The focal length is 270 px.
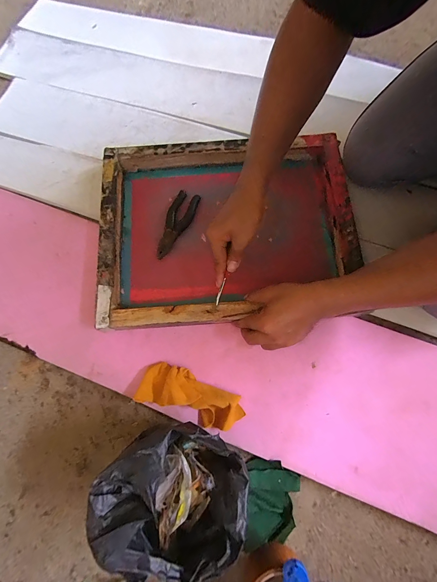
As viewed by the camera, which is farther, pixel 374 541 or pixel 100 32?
pixel 100 32

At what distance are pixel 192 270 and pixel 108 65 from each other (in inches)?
20.91

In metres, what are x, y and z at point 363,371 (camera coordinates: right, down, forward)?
(0.249, 0.139, 0.460)

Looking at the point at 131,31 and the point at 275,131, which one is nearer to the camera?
the point at 275,131

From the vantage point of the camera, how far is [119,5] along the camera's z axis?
0.68 m

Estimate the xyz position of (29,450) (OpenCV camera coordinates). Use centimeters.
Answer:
(-31.3, 26.4, 44.5)

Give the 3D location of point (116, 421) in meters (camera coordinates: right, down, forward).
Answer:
(-0.174, 0.222, 0.457)

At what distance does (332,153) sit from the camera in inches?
20.45

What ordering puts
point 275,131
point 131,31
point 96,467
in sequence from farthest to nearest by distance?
1. point 131,31
2. point 96,467
3. point 275,131

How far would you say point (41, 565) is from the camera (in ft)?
1.32

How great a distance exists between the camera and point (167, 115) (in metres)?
0.58

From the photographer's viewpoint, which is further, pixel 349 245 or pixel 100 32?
pixel 100 32

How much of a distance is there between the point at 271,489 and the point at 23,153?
2.600 feet

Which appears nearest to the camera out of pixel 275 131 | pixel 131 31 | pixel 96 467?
pixel 275 131

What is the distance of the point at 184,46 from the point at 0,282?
2.134 feet

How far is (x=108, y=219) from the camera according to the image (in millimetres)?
489

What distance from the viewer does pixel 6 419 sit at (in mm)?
458

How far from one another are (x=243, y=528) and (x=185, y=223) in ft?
1.54

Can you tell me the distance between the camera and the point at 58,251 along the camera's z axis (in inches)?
20.63

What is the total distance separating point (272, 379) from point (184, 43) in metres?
0.76

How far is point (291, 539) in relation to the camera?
0.41m

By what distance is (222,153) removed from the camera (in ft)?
1.72

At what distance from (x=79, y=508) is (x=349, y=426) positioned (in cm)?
44.8
